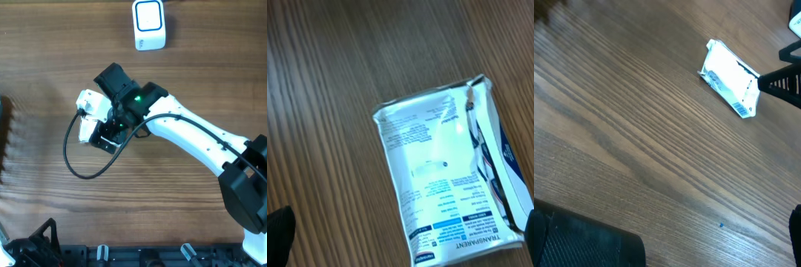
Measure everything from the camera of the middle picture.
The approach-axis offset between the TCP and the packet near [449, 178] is 6 centimetres.
